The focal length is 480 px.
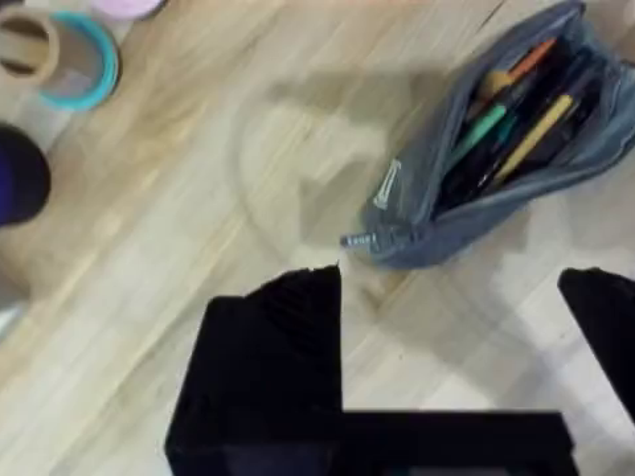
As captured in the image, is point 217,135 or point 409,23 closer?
point 409,23

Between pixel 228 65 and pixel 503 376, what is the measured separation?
14.27 inches

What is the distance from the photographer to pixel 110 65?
1.342 feet

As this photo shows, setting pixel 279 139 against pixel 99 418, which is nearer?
pixel 279 139

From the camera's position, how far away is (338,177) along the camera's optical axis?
415mm

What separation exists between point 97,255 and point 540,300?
0.401m

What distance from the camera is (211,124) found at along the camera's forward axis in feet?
1.384

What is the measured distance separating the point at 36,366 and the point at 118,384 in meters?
0.083

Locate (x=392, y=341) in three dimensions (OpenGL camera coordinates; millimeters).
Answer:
(68, -94, -432)

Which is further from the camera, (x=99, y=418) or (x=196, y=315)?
(x=99, y=418)

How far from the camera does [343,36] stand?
0.396 metres

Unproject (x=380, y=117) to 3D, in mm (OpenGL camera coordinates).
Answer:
(53, 101, -403)

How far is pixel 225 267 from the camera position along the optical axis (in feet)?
1.447

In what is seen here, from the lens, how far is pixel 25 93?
0.438 metres

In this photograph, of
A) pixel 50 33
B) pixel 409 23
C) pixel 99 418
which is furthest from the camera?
pixel 99 418

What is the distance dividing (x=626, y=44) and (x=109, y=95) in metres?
0.429

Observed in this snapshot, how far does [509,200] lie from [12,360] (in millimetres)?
479

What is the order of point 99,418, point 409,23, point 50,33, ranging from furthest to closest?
point 99,418
point 409,23
point 50,33

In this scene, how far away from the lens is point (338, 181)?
0.416 metres

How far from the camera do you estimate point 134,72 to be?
42.3 centimetres

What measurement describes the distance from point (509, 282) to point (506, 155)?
11.7cm

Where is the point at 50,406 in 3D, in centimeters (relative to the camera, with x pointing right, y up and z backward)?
(-26.2, -16.6, -48.7)

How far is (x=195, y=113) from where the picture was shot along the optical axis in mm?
422
